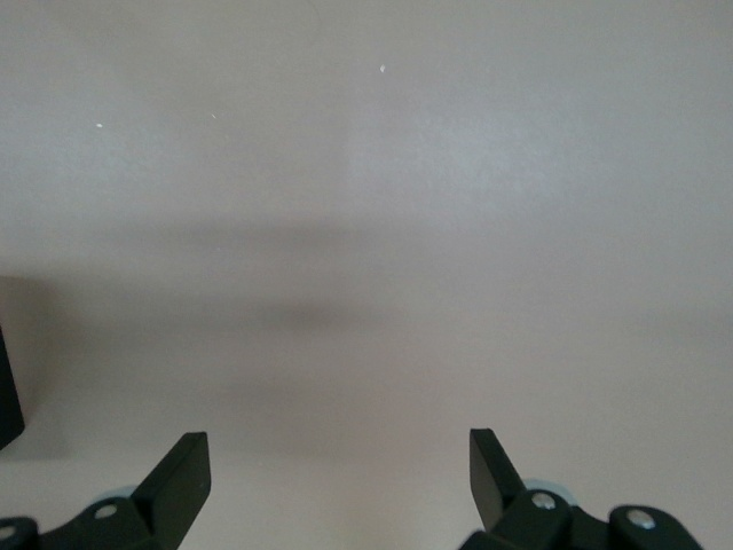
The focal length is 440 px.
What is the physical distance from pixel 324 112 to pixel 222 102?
117 mm

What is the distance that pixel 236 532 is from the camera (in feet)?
2.00

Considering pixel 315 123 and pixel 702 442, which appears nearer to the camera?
pixel 315 123

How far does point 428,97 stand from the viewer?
0.49 m

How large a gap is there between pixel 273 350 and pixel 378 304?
0.14m

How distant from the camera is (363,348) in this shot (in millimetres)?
548

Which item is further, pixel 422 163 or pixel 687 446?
pixel 687 446

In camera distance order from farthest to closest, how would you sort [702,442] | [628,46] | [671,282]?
[702,442], [671,282], [628,46]

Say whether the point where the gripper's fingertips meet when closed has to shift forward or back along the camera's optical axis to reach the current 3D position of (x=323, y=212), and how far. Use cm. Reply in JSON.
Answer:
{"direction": "forward", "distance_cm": 35.4}

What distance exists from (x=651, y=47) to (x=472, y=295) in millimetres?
323

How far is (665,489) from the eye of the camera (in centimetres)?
56.1

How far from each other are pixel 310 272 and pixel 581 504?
46.2 centimetres

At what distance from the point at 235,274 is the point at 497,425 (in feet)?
1.24

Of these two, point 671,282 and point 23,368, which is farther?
point 23,368

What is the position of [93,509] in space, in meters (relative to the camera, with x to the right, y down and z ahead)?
(-0.065, 0.055, 0.104)

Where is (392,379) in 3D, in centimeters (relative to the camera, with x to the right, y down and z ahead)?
(2.8, 12.9, 55.4)

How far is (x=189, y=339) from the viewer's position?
22.02 inches

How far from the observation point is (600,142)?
1.593 feet

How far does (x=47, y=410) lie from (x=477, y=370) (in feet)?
1.87

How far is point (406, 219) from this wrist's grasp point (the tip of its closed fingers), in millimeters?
376

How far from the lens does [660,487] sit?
1.841ft

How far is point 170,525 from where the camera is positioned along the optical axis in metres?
0.12

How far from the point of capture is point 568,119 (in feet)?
1.58

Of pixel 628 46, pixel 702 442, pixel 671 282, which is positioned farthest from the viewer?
pixel 702 442

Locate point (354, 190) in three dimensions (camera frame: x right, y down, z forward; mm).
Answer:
(-17, -99, 511)

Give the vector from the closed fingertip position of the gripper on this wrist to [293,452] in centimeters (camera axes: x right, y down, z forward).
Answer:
(-8.9, 17.1, 41.8)

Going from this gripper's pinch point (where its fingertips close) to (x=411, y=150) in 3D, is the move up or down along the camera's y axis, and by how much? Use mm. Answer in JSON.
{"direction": "up", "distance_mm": 202}
